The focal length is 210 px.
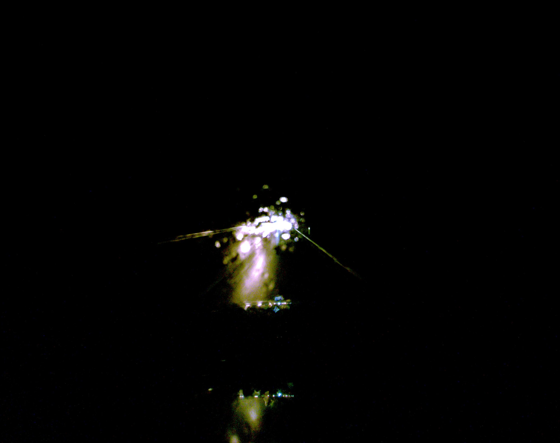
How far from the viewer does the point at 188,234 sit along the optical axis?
12.9 meters

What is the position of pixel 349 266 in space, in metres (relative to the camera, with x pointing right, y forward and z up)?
(2.08, 6.60, -1.45)

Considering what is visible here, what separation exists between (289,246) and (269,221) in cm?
3778

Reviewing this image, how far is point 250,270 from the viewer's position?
21.3 ft

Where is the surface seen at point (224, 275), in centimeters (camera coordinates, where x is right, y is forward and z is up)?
(-169, 593, -153)

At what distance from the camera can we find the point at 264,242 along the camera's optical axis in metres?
14.6

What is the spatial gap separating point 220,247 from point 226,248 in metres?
0.76

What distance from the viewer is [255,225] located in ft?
73.3

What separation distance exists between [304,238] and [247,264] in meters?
11.3

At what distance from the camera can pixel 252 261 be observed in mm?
7863

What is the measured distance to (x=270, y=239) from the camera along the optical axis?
16.8m

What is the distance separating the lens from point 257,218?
73.1 ft

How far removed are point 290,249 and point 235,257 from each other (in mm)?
3379

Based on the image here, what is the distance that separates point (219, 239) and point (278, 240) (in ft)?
22.6

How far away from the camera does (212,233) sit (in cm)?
1751

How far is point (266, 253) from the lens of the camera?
32.1 ft

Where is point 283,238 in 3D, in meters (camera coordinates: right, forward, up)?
(-0.01, 18.90, -1.57)
